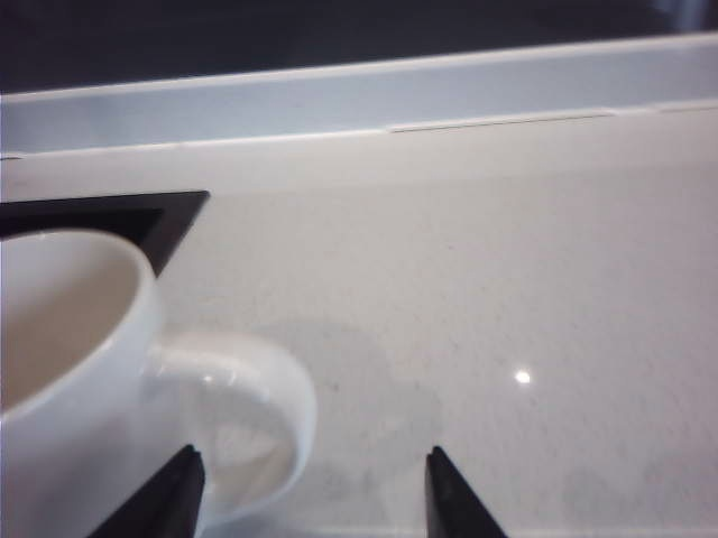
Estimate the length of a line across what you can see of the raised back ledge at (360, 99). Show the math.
Physical size ~ 5.6 cm
Edge pixels: (358, 64), (363, 131)
Size in pixels = sqrt((363 - 358)**2 + (131 - 64)**2) = 67 px
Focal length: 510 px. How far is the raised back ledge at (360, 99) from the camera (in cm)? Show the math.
Distance from the camera = focal length * physical size / size in pixels = 510 * 5.6 / 67 = 42.6 cm
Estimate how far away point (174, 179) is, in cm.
41.6
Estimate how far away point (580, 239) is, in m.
0.295
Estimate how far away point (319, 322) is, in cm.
25.6
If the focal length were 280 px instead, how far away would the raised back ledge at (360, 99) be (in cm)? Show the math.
Distance from the camera = focal length * physical size / size in pixels = 280 * 5.6 / 67 = 23.4 cm
